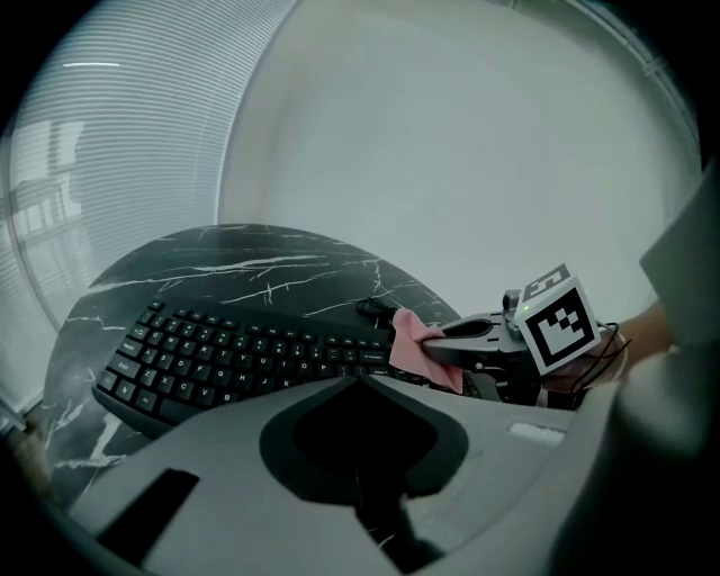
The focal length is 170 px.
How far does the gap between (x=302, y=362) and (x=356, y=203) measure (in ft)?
2.76

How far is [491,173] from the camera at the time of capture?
0.56m

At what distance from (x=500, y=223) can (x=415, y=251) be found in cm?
41.7

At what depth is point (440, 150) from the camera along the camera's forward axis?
23.58 inches

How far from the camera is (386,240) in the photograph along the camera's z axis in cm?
82.4

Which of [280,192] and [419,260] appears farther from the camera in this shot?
[280,192]

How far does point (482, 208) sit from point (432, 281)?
0.41 m

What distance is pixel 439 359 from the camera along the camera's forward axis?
198 millimetres

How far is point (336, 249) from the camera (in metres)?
0.53

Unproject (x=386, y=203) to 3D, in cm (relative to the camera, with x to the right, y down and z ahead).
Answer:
(12.9, -41.4, 76.7)

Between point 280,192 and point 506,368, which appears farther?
point 280,192

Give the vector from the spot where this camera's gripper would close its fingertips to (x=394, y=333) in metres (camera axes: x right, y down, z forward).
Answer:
(0.042, 0.012, 0.129)

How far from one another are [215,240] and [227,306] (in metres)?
0.26

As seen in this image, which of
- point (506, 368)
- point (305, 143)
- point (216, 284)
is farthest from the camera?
point (305, 143)

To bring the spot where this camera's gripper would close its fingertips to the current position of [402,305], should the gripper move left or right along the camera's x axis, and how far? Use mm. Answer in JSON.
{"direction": "right", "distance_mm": 87}

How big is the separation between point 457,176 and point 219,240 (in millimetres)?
901

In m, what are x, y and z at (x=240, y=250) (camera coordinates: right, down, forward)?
(-0.256, -0.082, 0.316)

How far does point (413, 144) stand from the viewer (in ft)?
2.06

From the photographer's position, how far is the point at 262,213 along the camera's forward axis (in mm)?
1032

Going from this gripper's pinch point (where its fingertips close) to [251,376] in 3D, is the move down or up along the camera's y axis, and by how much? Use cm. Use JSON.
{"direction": "down", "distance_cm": 2.2}

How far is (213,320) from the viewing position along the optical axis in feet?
0.47

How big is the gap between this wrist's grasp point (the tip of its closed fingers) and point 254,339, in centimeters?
12.0

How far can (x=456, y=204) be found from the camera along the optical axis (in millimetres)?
656

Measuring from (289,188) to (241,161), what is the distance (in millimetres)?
343

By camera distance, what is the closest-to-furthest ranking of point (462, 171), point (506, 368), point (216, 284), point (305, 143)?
1. point (506, 368)
2. point (216, 284)
3. point (462, 171)
4. point (305, 143)

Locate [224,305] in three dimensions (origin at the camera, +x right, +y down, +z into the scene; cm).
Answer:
(-15.8, 2.0, 16.7)

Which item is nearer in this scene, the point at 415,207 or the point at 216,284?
the point at 216,284
